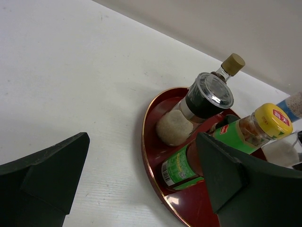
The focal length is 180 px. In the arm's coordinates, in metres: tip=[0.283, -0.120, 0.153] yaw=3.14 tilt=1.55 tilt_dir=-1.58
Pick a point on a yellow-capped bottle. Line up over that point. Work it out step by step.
Yellow-capped bottle: pixel (226, 139)
Going straight down, the gripper lands at: (97, 186)
Offset right in the picture ≈ 0.094 m
Offset up in the picture ≈ 0.020 m
Picture right, in the arm's axes = (cos(yaw), sin(yaw)) = (cos(3.14), sin(3.14)) = (-1.000, 0.002)
Picture up, in the arm's axes = (-sin(yaw), cos(yaw)) = (-0.002, -1.000)
Move = offset right * picture right + offset up * picture up = 0.094 * (-1.000, 0.002) + 0.020 * (-0.002, -1.000) = (-0.094, -0.020) m
New position = tip + move = (0.283, -0.120) + (-0.094, -0.020) = (0.189, -0.140) m
Distance to move = sqrt((-0.094)^2 + (-0.020)^2) = 0.096 m
Lined up already (within 0.02 m)? 0.096 >= 0.02, so no
